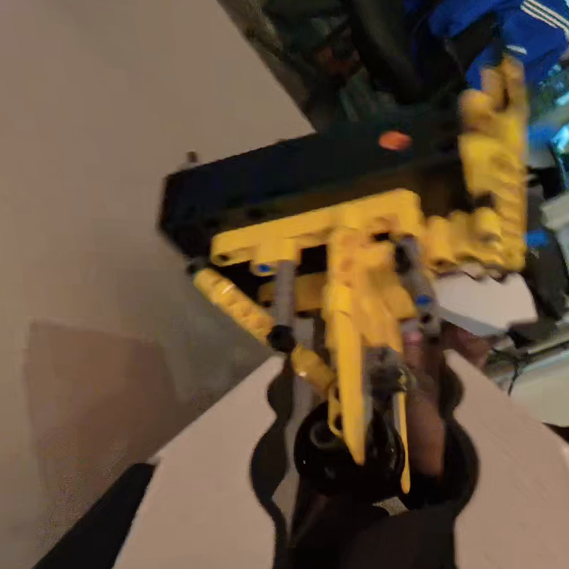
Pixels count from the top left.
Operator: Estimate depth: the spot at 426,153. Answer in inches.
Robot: It's roughly 5.9 inches from the lens.
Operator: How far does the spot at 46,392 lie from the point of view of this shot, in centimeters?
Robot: Its depth is about 20.1 centimeters.
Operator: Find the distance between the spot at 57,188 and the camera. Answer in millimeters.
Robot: The depth is 254 millimeters.
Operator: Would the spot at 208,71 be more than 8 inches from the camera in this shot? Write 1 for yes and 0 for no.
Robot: 1
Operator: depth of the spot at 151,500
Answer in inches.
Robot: The depth is 3.3 inches.
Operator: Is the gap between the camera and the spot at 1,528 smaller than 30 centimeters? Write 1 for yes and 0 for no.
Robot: 1
